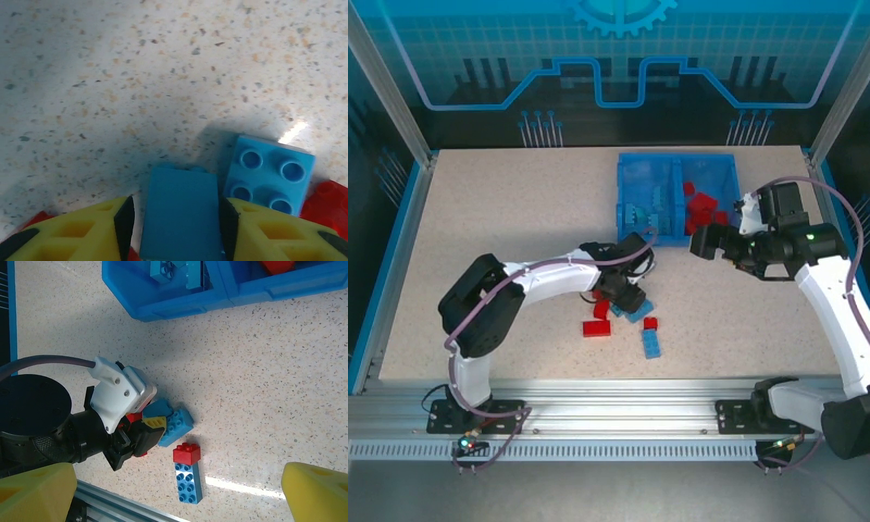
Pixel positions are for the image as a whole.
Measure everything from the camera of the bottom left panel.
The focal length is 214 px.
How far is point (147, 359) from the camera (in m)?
0.384
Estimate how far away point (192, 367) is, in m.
0.335
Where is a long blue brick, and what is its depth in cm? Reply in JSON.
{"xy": [188, 481], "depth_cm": 32.1}
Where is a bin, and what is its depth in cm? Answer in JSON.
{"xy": [179, 307], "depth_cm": 28.6}
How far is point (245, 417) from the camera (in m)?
0.294
